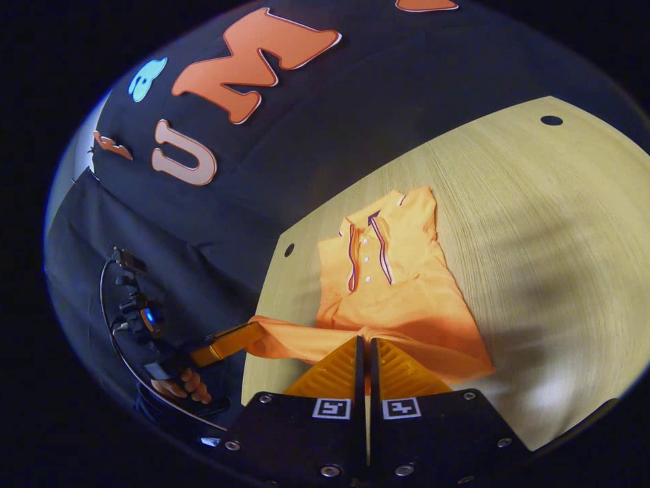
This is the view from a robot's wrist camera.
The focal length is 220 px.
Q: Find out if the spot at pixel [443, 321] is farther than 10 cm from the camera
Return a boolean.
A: True
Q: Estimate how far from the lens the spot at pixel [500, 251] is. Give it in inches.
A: Approx. 7.6 in.
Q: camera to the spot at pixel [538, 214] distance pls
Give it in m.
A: Approx. 0.166 m.
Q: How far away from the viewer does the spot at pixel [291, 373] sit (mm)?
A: Approx. 351 mm.
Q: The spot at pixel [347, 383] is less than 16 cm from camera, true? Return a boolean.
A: True
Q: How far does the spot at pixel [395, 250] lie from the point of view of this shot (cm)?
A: Approx. 31.8 cm.
